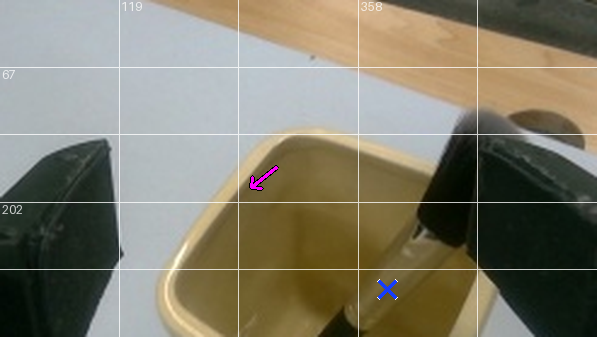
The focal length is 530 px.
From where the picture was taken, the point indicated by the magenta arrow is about 0.172 metres away.
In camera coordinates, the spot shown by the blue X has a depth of 0.163 metres.
